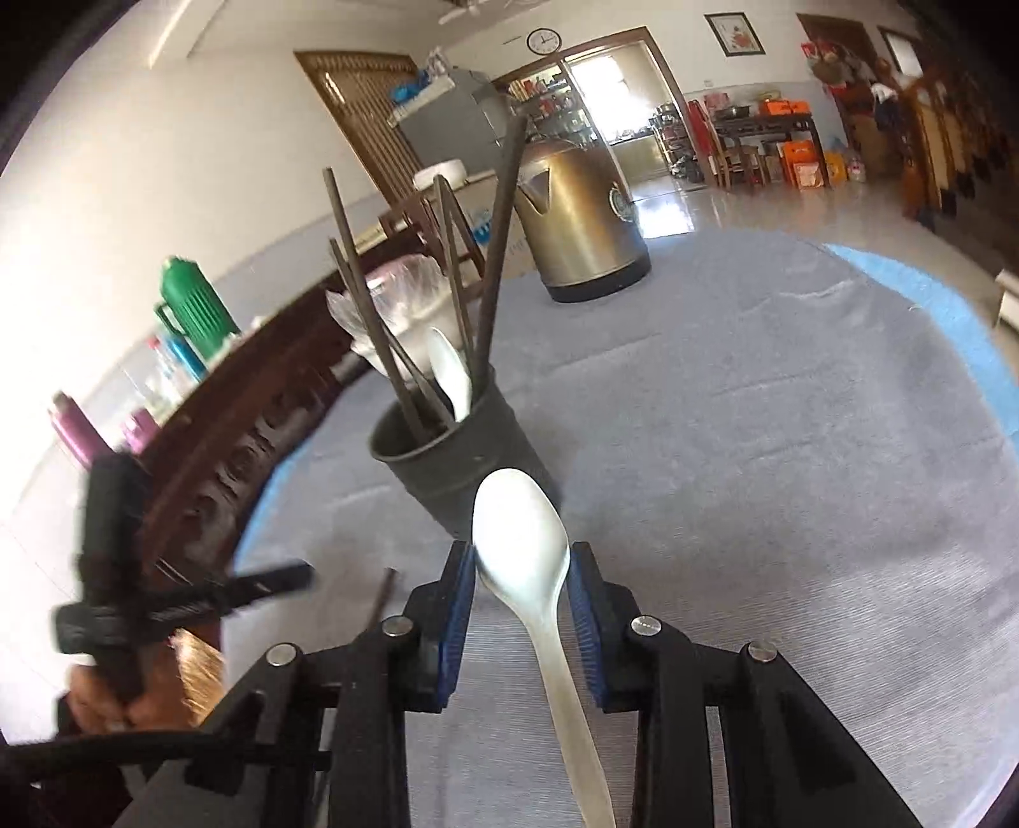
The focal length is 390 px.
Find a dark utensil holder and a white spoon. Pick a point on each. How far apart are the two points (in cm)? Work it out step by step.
Dark utensil holder: pixel (444, 472), depth ~ 18.1 cm
White spoon: pixel (521, 541), depth ~ 11.6 cm
Offset across the image ~ 3.9 cm
Depth offset = 18.1 - 11.6 = 6.5 cm
Distance = sqrt(offset across the image**2 + depth offset**2) = sqrt(3.9**2 + 6.5**2) = 7.6 cm
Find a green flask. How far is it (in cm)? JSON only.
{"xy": [203, 317], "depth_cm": 68.2}
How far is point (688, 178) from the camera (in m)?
3.35
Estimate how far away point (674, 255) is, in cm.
47.5
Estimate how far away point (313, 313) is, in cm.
61.6
